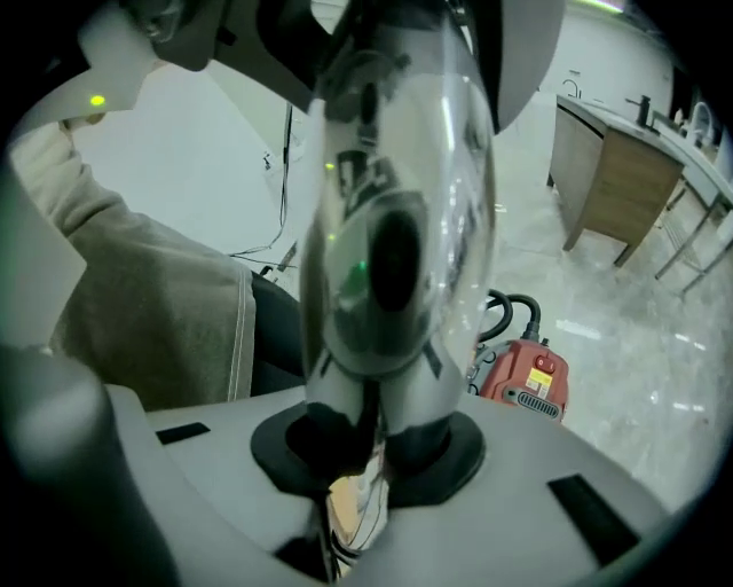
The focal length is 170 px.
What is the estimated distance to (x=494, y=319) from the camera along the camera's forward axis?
744 millimetres

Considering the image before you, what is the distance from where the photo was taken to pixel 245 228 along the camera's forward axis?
128.7 centimetres

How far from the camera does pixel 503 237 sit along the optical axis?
3.038 feet

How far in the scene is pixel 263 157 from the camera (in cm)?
120.6

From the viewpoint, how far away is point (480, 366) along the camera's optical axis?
16.69 inches

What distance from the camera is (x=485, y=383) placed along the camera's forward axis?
37.6 centimetres

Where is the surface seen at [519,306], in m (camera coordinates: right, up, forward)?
(0.773, -0.068, 0.710)

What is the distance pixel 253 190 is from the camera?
4.083ft

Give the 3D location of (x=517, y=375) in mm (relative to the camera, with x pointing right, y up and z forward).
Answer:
(357, -195, 311)

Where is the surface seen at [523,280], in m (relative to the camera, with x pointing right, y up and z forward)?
(0.856, 0.070, 0.751)

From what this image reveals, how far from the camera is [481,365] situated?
16.67 inches

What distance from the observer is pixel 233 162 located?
3.352ft
